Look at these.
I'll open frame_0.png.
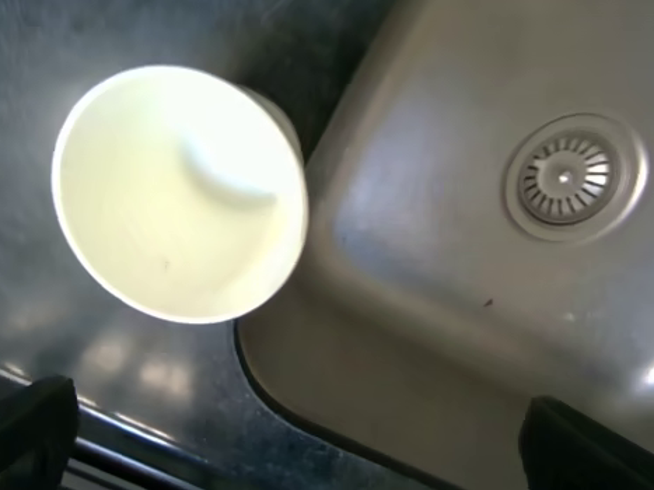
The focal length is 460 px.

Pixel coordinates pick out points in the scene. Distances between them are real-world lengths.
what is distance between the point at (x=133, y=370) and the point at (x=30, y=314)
Approximately 6.3 cm
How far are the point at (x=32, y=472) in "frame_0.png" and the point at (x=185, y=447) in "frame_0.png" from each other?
Approximately 21.0 cm
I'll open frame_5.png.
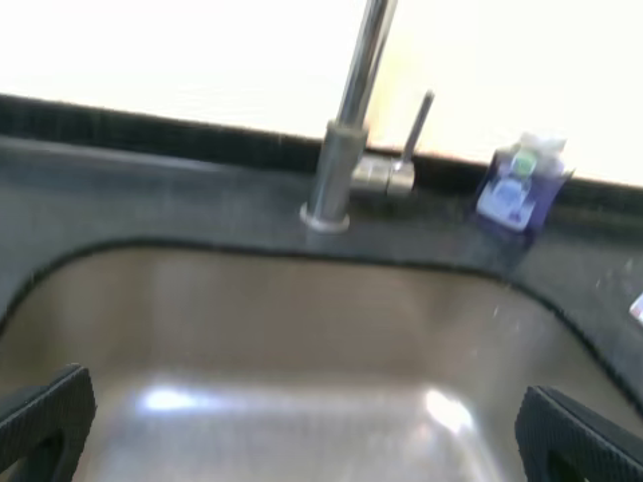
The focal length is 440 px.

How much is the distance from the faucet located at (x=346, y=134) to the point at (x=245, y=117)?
Approximately 13.8 cm
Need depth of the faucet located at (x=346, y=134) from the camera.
Approximately 37.1 cm
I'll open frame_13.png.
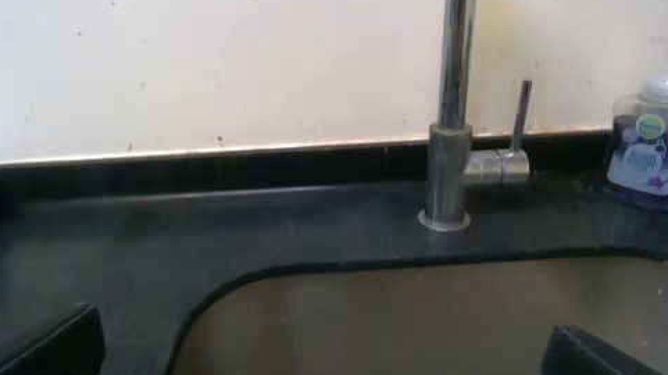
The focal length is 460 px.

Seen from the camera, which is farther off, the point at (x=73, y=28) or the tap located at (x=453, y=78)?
The point at (x=73, y=28)
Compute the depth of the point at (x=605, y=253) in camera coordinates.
Approximately 39.4 cm
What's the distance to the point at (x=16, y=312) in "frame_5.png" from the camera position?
Approximately 26.0 cm
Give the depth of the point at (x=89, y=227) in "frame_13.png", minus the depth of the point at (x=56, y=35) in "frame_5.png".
7.4 cm
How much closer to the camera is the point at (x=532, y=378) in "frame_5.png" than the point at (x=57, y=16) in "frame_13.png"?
6.9 cm
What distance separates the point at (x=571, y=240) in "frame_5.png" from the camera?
Approximately 50.8 cm
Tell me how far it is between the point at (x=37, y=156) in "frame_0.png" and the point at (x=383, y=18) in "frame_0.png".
Approximately 16.8 cm
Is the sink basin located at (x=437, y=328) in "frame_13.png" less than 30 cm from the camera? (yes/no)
No
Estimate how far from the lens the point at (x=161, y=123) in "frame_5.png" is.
Approximately 43.3 cm
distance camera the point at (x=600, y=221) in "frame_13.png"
Approximately 42.8 cm
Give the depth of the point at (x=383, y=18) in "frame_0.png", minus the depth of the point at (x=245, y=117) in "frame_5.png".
-26.9 cm
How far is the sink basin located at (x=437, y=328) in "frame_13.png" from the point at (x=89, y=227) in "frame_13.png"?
Approximately 35.8 cm
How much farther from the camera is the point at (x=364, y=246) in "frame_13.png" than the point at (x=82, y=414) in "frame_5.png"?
31.7 cm
